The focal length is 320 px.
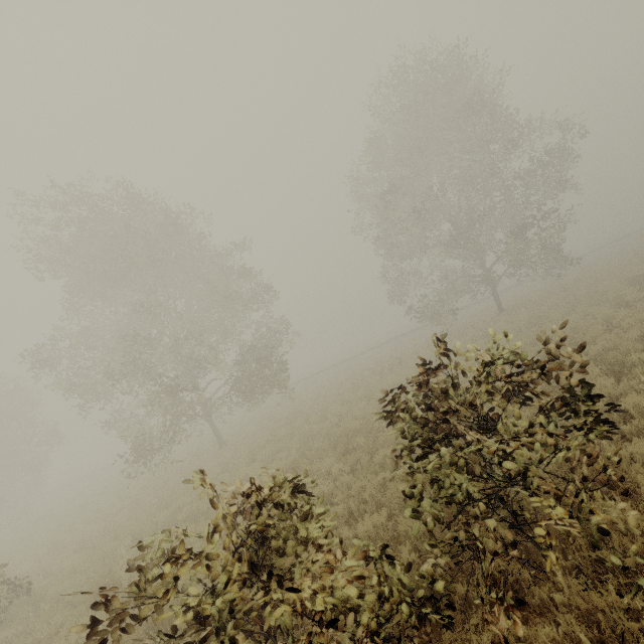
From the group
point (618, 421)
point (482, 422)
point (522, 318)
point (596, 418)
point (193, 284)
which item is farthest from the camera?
point (193, 284)

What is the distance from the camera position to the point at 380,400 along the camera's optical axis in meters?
4.34

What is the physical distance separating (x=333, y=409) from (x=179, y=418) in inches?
334

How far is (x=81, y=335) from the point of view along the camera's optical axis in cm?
2144

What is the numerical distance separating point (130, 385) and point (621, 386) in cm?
1953

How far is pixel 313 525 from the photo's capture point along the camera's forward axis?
11.4ft

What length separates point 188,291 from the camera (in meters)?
22.0

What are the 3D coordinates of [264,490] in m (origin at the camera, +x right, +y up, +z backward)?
(-0.61, -1.78, -3.40)

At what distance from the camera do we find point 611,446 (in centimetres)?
557

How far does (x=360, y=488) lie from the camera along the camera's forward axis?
24.3 feet

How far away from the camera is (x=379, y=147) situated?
23.1 metres

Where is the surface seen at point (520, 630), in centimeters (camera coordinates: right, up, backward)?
(171, -265, -276)

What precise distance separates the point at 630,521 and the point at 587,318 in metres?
14.4

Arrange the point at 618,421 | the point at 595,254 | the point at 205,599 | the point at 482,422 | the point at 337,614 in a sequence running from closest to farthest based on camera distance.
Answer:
the point at 205,599, the point at 337,614, the point at 482,422, the point at 618,421, the point at 595,254

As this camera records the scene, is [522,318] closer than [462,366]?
No

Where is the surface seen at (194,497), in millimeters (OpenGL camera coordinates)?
(-5114, -7055, -12938)

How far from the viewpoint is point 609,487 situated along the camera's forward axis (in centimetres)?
413

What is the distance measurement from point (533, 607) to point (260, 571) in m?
3.26

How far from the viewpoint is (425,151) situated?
69.8 ft

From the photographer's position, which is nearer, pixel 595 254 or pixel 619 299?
pixel 619 299

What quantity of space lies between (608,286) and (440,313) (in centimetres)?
1087

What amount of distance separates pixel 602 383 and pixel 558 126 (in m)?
19.7

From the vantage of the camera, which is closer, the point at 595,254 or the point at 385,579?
the point at 385,579
